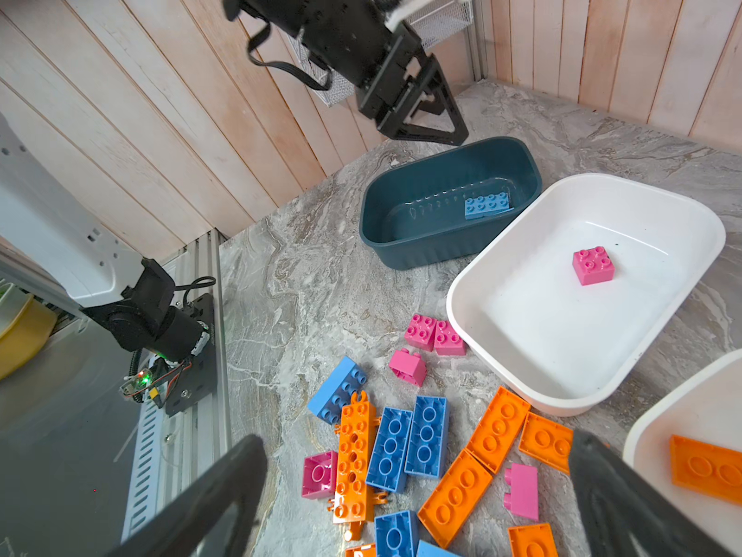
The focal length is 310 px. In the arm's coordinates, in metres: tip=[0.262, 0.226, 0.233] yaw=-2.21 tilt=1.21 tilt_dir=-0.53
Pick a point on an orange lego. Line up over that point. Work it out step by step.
Orange lego: pixel (737, 484)
Where the gripper would land: (491, 521)
Error right in the picture ≈ 0.170 m
Error up in the picture ≈ 0.012 m
Picture right, in the arm's axes = (cos(yaw), sin(yaw)) = (cos(-2.21), sin(-2.21)) = (-0.597, -0.803)
Picture up, in the arm's axes = (-sin(yaw), cos(yaw)) = (0.803, -0.597)
Move = error right × picture right + error up × picture up = 0.170 × (-0.597, -0.803) + 0.012 × (0.803, -0.597) = (-0.092, -0.144) m
Target = tip + move = (0.262, 0.226) + (-0.092, -0.144) = (0.170, 0.082) m
Length of the move = √((-0.092)² + (-0.144)²) = 0.171 m
Lined up already (within 0.02 m)? 0.171 ≥ 0.02, so no
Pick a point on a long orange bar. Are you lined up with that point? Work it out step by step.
Long orange bar: pixel (353, 463)
Where the gripper would land: (491, 521)
Error right in the picture ≈ -0.120 m
Error up in the picture ≈ 0.044 m
Picture right, in the arm's axes = (cos(yaw), sin(yaw)) = (cos(-2.21), sin(-2.21)) = (-0.597, -0.803)
Picture up, in the arm's axes = (-sin(yaw), cos(yaw)) = (0.803, -0.597)
Move = error right × picture right + error up × picture up = -0.120 × (-0.597, -0.803) + 0.044 × (0.803, -0.597) = (0.107, 0.070) m
Target = tip + move = (0.262, 0.226) + (0.107, 0.070) = (0.369, 0.296) m
Length of the move = √(0.107² + 0.070²) = 0.128 m
Lined up (within 0.02 m)? 0.128 ≥ 0.02, so no
